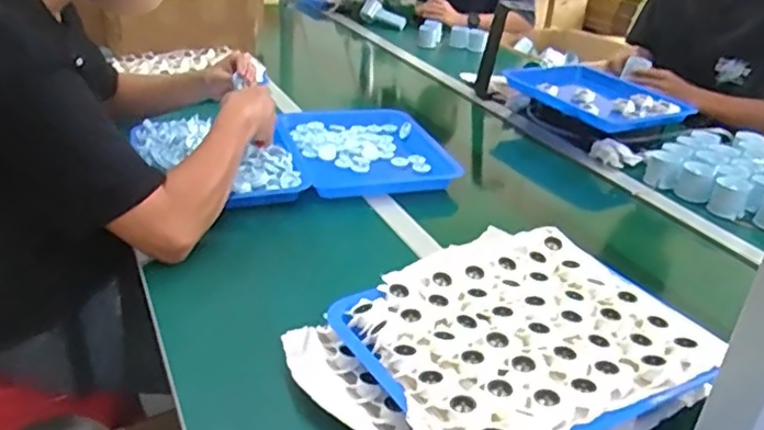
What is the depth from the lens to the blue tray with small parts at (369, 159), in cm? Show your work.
Edges: (297, 169), (454, 158)
Real size across the view ≈ 28.8 cm
Size in pixels = √((454 - 297)² + (169 - 158)²) = 157 px
Focal length ≈ 660 px
Depth = focal length · real size / size in pixels = 660 · 28.8 / 157 = 121.1 cm
